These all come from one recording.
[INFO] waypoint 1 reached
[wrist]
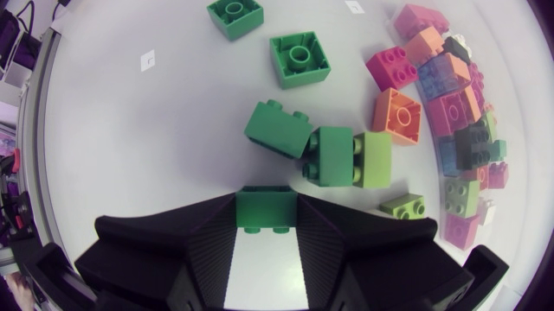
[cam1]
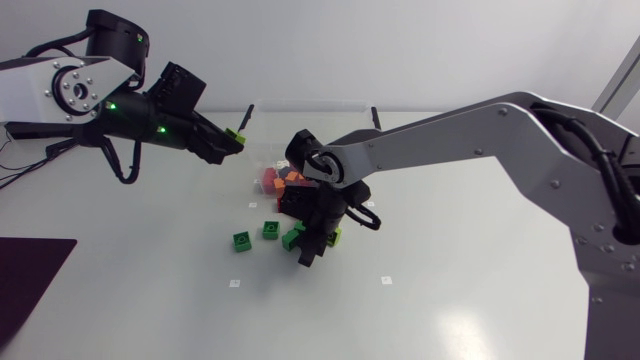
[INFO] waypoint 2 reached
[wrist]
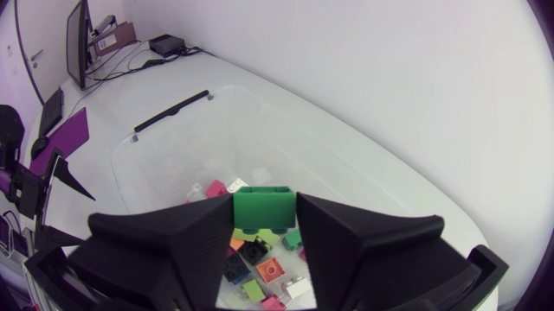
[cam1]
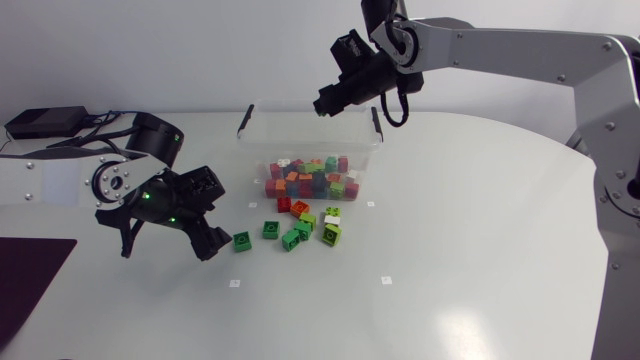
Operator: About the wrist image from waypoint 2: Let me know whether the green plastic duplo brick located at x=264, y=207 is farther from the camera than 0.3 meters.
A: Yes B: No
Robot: B
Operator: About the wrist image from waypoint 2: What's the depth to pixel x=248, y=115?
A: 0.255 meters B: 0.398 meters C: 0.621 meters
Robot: A
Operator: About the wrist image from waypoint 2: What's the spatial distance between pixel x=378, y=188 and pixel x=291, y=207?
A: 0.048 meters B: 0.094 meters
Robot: B
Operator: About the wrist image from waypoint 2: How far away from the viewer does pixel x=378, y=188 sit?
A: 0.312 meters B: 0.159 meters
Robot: B
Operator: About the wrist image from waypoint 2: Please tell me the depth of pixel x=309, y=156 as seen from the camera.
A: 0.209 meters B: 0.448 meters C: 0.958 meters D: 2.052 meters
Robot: A
